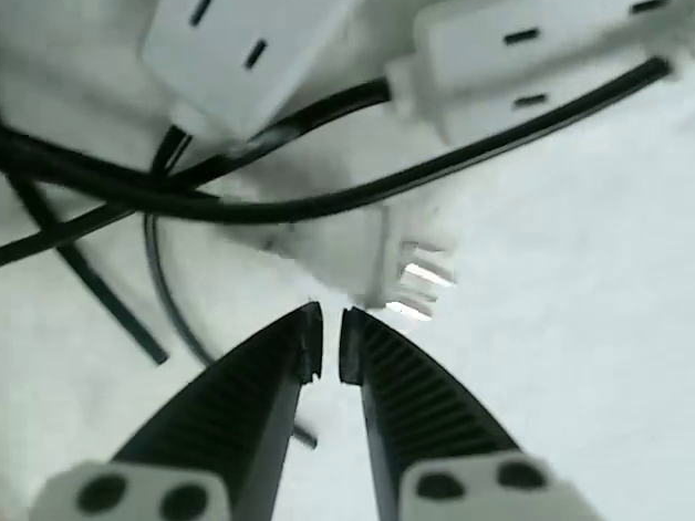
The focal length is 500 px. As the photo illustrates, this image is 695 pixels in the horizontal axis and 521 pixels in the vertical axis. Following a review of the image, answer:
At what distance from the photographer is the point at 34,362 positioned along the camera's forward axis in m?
0.169

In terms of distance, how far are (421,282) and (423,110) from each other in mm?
53

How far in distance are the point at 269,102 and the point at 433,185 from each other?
0.051 m

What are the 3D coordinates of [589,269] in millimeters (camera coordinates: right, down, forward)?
(68, 2, 144)

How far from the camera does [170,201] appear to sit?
9.4 cm

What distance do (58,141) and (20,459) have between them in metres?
0.135

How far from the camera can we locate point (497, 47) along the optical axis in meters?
0.099

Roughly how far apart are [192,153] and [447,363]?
10.0 cm

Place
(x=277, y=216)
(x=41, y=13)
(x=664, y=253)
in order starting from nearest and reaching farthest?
1. (x=277, y=216)
2. (x=41, y=13)
3. (x=664, y=253)

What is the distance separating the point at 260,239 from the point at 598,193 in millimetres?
91

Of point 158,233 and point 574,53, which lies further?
point 158,233

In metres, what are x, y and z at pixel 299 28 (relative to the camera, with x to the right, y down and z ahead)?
(-0.009, -0.044, 0.094)

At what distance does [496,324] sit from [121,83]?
12.4cm

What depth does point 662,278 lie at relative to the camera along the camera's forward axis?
0.144 metres

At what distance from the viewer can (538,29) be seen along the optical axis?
0.097 meters

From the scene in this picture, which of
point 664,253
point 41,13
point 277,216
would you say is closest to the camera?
point 277,216

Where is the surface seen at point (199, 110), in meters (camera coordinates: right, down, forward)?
(-0.032, -0.032, 0.108)

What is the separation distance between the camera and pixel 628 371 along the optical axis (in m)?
0.160

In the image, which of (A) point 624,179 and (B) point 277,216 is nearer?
(B) point 277,216

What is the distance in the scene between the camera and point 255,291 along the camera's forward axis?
0.151m

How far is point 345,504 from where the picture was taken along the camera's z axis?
197 millimetres

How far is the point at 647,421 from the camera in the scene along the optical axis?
17.0 cm

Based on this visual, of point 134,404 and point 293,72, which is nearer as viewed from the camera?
point 293,72
